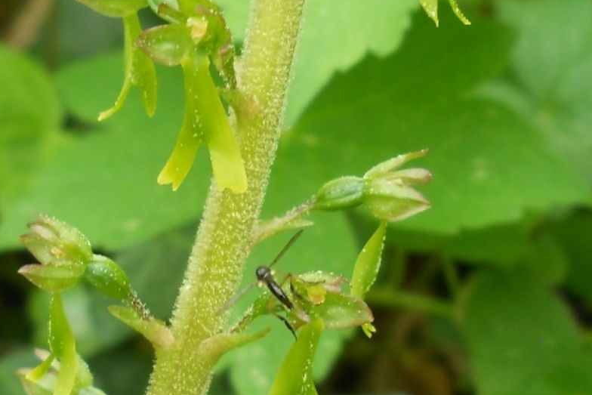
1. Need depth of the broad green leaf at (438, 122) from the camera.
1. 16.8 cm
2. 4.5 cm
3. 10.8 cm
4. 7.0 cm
1. 16.8 cm
